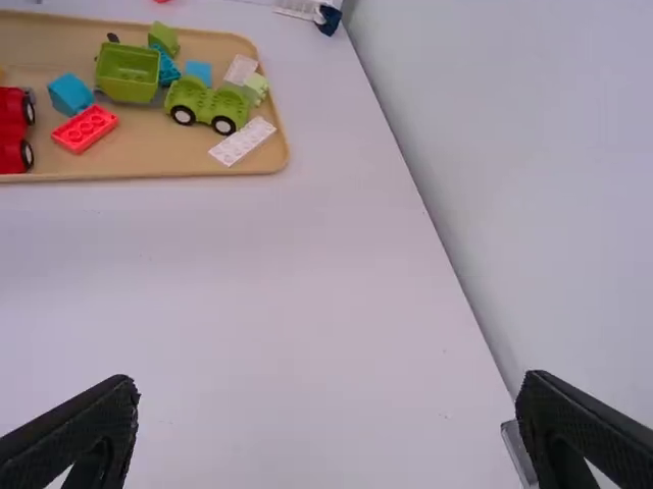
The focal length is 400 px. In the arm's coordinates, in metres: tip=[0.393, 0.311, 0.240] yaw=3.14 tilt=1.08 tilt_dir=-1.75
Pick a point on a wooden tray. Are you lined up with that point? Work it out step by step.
Wooden tray: pixel (148, 145)
Going straight down, the gripper lands at: (226, 483)
Gap right in the image ≈ -0.135 m
Gap up in the image ≈ 0.333 m
Image right, in the arm's axes = (cos(yaw), sin(yaw)) = (cos(3.14), sin(3.14)) = (-1.000, 0.002)
Image up, in the arm's axes = (-sin(yaw), cos(yaw)) = (-0.002, -1.000)
Move = gap right * image right + gap up * image up = -0.135 * (-1.000, 0.002) + 0.333 * (-0.002, -1.000) = (0.134, -0.333) m
New position = tip + move = (0.393, 0.311) + (0.134, -0.333) = (0.527, -0.022) m
Length of the move = sqrt(0.134^2 + (-0.333)^2) = 0.359 m
Lined up (within 0.02 m)? 0.359 >= 0.02, so no
